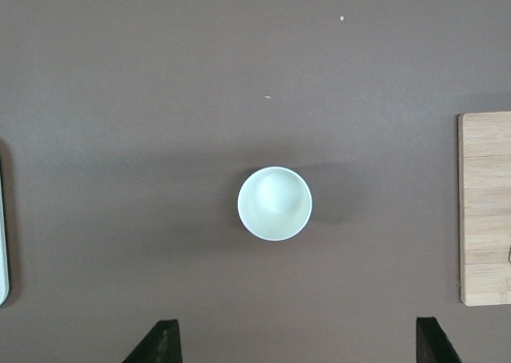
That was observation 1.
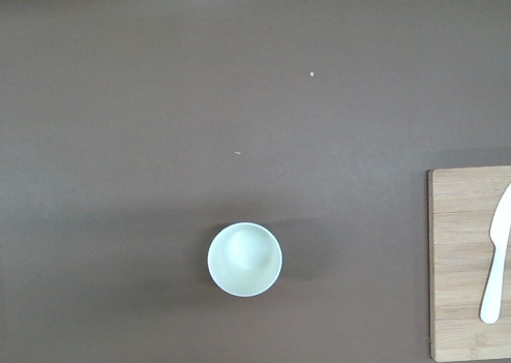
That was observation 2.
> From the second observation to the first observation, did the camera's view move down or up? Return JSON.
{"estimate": "down"}
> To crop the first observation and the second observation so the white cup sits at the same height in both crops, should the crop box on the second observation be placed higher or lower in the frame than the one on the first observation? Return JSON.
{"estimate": "lower"}
